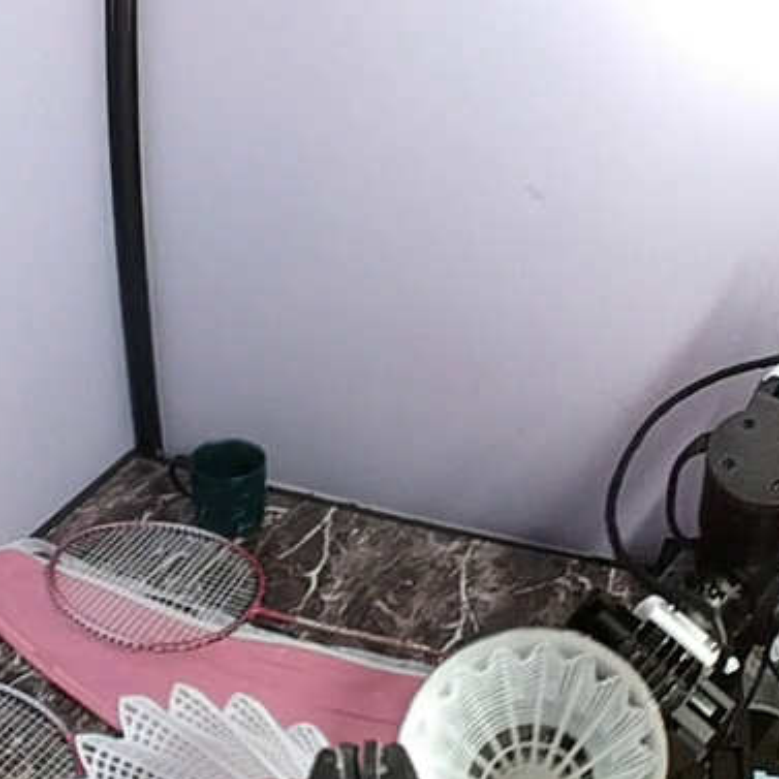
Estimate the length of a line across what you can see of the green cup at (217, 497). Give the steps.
True size: about 10.7 cm
Edges: (217, 441), (217, 532)
Size in the image = 532 - 441 = 91 px
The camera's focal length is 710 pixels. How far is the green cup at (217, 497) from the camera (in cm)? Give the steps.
Depth = focal length * true size / size in the image = 710 * 10.7 / 91 = 83.5 cm
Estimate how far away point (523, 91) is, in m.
0.659
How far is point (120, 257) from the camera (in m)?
0.905
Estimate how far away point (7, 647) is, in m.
0.621
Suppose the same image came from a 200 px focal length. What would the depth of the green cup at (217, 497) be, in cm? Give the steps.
Depth = focal length * true size / size in the image = 200 * 10.7 / 91 = 23.5 cm
